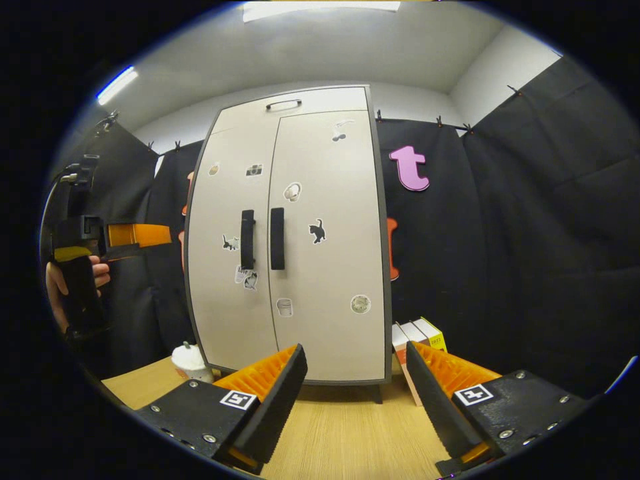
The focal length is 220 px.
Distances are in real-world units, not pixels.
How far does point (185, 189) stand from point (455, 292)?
1458 millimetres

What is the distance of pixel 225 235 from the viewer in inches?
19.61

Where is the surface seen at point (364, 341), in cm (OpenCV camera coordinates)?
(9.3, 26.2, 42.7)

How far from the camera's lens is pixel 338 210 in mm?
454

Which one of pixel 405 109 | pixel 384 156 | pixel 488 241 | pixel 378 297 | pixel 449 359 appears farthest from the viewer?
pixel 405 109

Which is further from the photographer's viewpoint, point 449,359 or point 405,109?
point 405,109

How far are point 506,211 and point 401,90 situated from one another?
5.396 ft

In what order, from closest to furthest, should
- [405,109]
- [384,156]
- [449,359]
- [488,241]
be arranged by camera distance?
[449,359], [488,241], [384,156], [405,109]

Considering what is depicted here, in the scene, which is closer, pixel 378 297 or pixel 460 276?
pixel 378 297

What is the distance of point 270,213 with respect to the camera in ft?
1.441

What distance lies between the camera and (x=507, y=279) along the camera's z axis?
0.618m

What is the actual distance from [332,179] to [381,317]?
364mm

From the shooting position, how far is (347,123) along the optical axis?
0.484 meters

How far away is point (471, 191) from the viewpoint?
2.645 feet

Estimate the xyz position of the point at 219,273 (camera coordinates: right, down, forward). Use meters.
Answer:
(-0.257, 0.091, 0.492)

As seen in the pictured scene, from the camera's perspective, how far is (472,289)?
745mm

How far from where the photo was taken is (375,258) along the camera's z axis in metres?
0.436

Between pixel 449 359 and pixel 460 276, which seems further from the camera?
pixel 460 276

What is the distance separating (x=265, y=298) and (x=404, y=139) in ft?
3.392

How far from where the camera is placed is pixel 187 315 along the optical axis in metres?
0.777

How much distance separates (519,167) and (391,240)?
702mm

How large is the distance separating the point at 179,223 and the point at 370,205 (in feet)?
3.169

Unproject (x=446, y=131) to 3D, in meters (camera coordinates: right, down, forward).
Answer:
(0.675, -0.709, 0.896)
